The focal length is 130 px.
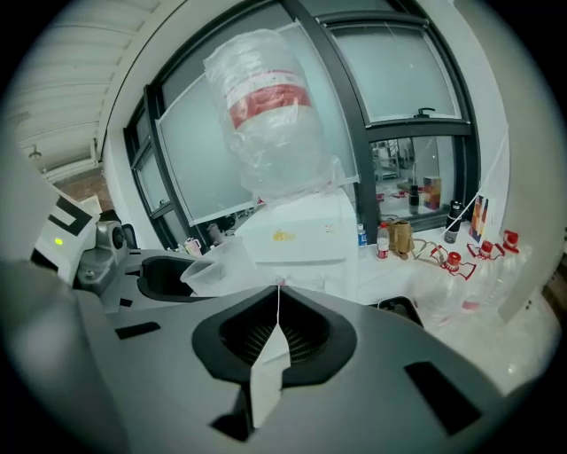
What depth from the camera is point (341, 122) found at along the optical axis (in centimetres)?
62.2

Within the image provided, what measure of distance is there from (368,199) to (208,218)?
1.328 meters

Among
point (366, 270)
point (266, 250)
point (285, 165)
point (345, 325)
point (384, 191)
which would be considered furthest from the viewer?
point (384, 191)

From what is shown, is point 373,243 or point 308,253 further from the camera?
point 373,243

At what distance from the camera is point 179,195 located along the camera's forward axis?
1.194 meters

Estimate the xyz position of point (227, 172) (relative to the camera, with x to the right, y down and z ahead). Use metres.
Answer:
(-0.423, -0.392, 0.949)

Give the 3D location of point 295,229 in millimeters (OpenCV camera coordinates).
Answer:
(27, 12, 278)

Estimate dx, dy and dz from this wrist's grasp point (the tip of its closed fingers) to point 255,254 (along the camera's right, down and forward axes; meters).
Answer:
(-0.065, 0.031, 0.242)

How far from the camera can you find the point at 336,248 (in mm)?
267

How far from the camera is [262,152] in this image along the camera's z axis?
0.266m

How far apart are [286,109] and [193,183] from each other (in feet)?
4.003

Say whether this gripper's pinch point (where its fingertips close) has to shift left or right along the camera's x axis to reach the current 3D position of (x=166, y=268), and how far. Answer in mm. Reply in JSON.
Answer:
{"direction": "left", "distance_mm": 114}

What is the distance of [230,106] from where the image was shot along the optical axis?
9.42 inches

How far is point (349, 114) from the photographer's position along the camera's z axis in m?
0.543

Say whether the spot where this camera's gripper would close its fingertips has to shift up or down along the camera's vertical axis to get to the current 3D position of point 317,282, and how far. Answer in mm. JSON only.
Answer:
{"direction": "down", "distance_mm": 108}

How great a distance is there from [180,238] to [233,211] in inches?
52.94

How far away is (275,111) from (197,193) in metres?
1.216

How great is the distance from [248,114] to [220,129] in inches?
33.03

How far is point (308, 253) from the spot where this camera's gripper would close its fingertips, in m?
0.196

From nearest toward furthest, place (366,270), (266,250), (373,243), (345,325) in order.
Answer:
(345,325) → (266,250) → (366,270) → (373,243)

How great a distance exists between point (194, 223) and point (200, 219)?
5.04 inches

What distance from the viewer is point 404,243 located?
1.814 ft

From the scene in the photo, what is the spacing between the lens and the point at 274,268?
366 mm

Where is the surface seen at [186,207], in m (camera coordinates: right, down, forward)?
(-1.023, -0.177, 1.248)

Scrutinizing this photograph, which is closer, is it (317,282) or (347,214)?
(347,214)

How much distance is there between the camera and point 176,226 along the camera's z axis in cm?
164.6
